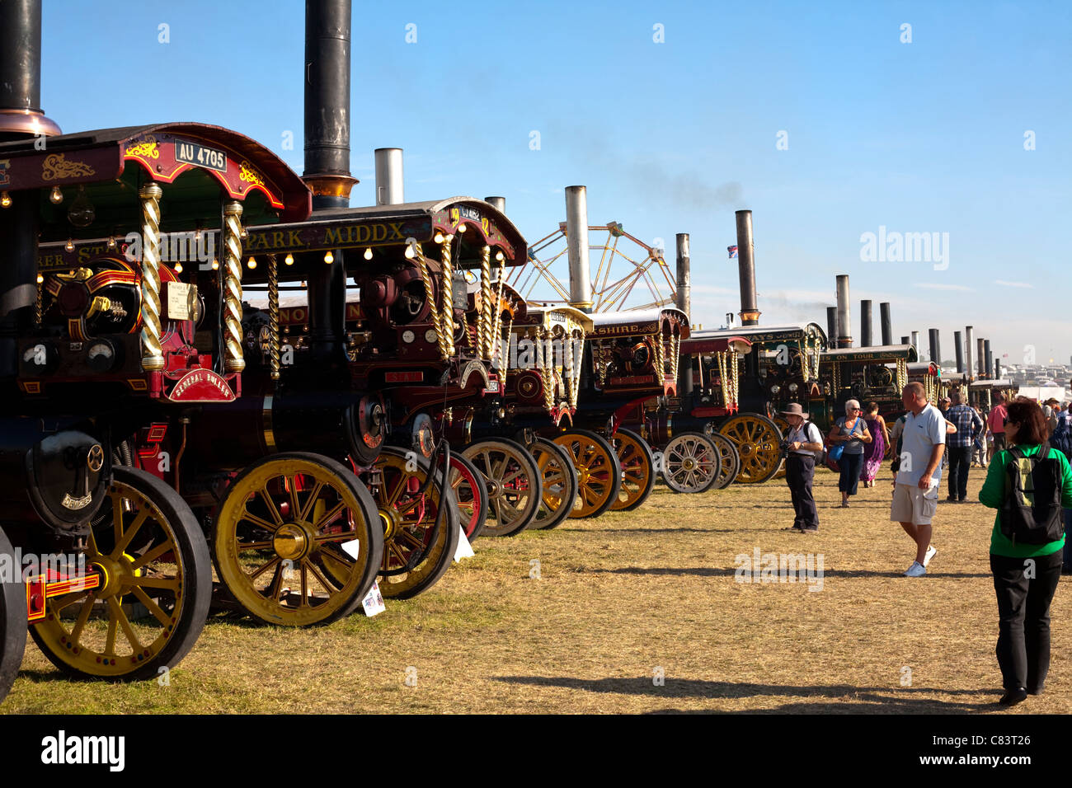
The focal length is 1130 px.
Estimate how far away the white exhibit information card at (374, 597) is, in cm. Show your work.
Edge pixels: (374, 582), (384, 612)
Actual size ≈ 19.2 cm
Size in pixels = √((384 - 374)² + (612 - 582)²) = 32 px
Depth = focal length × actual size / size in pixels = 1130 × 19.2 / 32 = 678.0 cm
